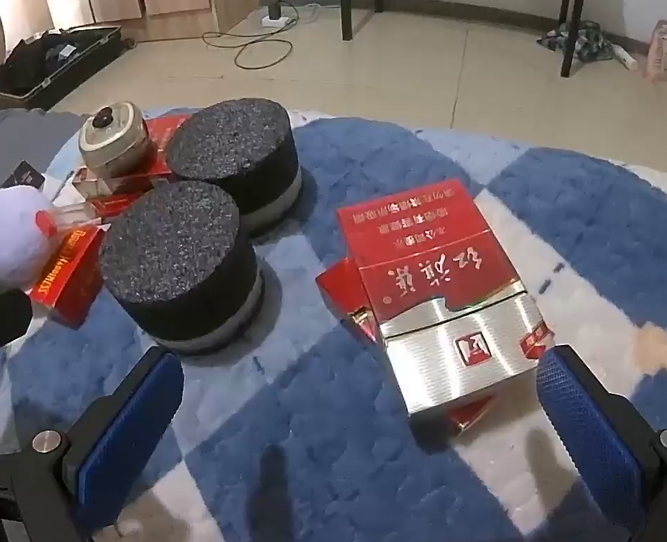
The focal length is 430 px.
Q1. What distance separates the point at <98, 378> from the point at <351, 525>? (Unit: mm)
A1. 132 mm

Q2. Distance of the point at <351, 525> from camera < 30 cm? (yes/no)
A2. yes

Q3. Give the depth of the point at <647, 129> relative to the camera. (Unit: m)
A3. 1.061 m

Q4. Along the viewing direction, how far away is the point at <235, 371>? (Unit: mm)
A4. 178 mm

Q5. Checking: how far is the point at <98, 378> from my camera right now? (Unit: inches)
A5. 7.2 in

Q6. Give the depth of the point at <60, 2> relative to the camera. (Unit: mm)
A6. 1503 mm

